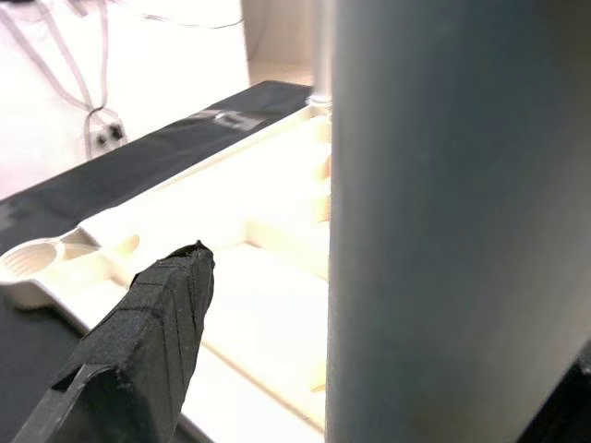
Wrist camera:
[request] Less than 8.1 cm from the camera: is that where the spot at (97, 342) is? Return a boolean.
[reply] True
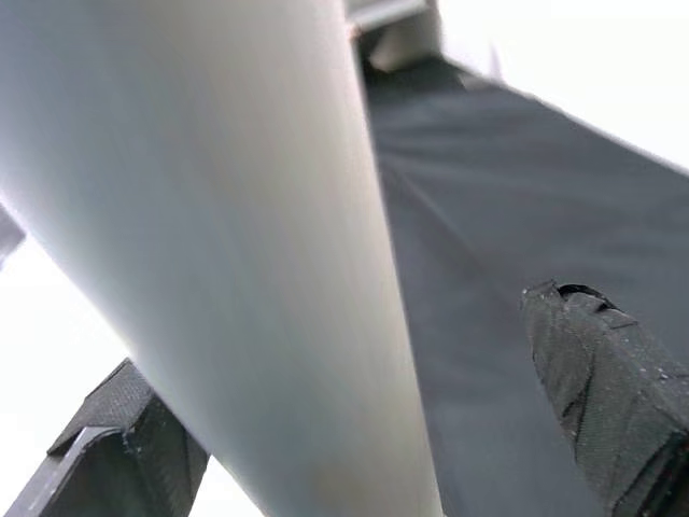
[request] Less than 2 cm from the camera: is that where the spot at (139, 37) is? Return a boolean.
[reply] False
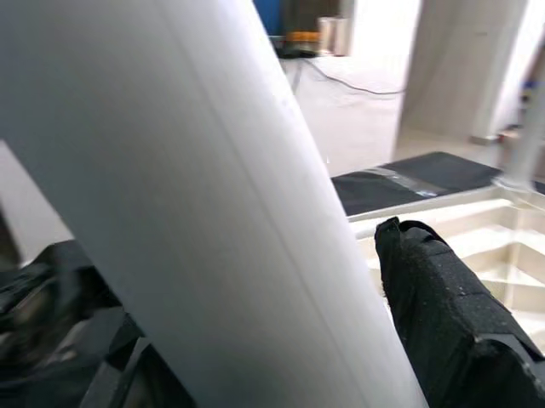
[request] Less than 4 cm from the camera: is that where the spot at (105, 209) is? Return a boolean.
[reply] False
